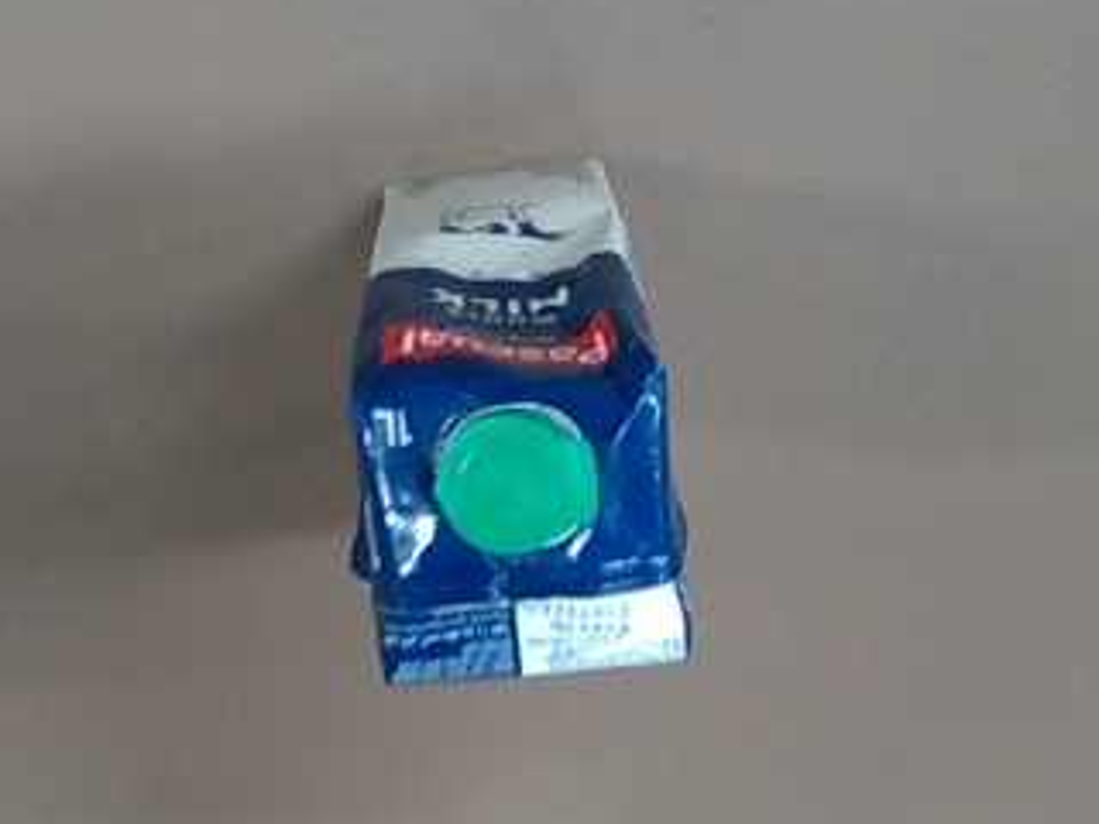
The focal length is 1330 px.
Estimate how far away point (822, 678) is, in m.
0.537
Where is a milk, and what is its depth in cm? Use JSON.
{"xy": [520, 472], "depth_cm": 28.7}
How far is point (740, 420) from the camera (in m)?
0.492
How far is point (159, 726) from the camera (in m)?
0.557
